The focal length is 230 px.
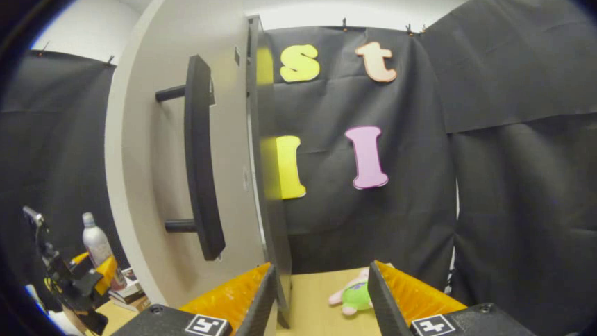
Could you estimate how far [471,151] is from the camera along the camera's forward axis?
0.705 metres

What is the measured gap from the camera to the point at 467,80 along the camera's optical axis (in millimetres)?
650

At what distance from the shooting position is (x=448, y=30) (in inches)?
25.91

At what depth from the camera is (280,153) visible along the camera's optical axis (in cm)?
96.2

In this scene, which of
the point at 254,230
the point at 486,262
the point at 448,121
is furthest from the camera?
the point at 448,121

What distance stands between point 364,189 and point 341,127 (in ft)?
1.046

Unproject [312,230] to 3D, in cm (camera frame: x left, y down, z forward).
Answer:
(-5.9, 30.4, 92.5)

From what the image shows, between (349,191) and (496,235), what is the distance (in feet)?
2.180

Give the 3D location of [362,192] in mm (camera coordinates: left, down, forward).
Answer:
(-271, 118, 907)

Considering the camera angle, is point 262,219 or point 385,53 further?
point 385,53

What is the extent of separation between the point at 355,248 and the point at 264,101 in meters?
0.788

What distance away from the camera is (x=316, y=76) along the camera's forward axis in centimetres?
97.3

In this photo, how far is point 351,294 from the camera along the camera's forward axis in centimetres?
52.7

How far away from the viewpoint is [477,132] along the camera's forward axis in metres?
0.652

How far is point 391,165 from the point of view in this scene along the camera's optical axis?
0.893 metres

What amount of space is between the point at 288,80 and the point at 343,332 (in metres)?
1.140

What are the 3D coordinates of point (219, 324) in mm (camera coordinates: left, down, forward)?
(33, 66, 61)

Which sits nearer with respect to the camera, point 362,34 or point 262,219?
point 262,219

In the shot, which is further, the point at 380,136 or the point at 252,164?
the point at 380,136

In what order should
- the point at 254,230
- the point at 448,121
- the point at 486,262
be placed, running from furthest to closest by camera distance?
the point at 448,121
the point at 486,262
the point at 254,230

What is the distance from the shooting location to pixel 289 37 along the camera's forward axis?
1.009 meters

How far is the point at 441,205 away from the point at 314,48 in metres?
1.060

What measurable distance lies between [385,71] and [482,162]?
2.089 feet
